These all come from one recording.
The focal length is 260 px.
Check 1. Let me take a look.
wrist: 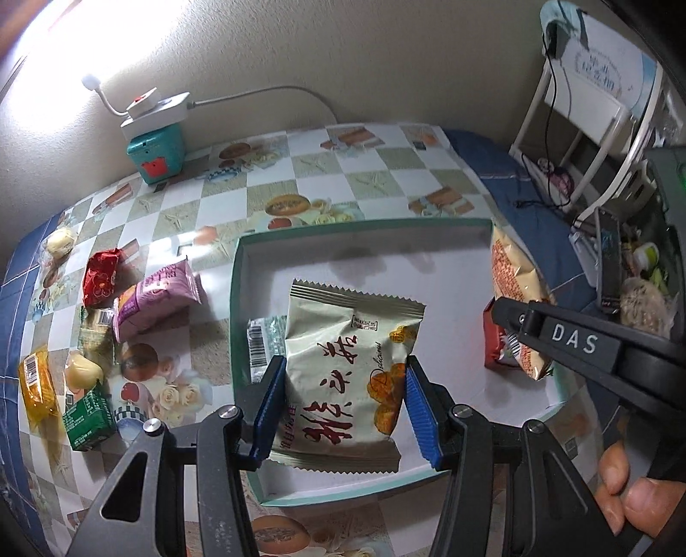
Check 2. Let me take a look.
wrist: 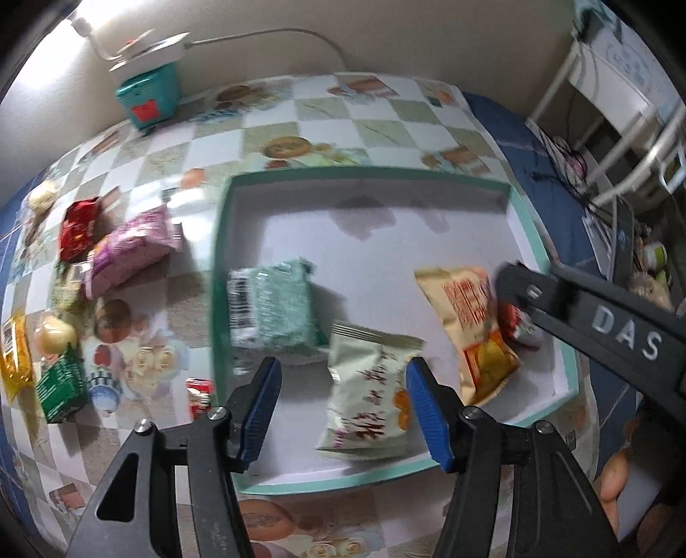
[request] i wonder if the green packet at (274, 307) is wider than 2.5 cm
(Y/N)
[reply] Y
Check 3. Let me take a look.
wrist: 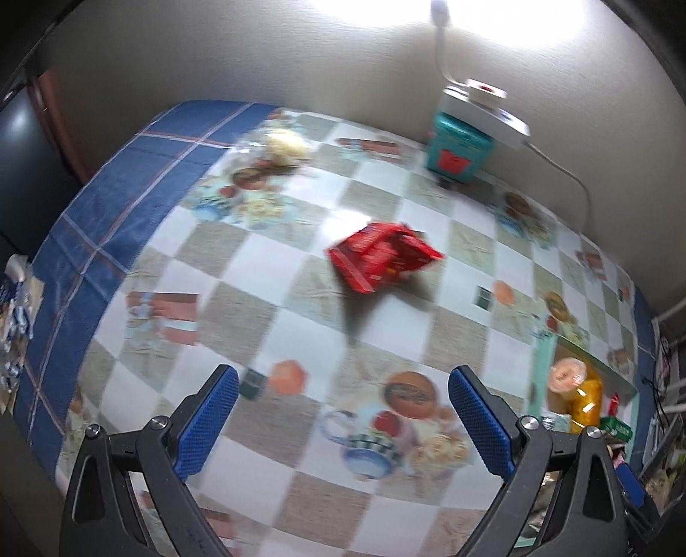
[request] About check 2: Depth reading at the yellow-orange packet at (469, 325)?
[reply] 15.8 cm
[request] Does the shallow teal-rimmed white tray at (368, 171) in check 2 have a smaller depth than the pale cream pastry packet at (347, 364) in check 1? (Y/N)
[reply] N
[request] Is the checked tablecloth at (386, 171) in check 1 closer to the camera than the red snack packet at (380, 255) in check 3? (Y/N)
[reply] N
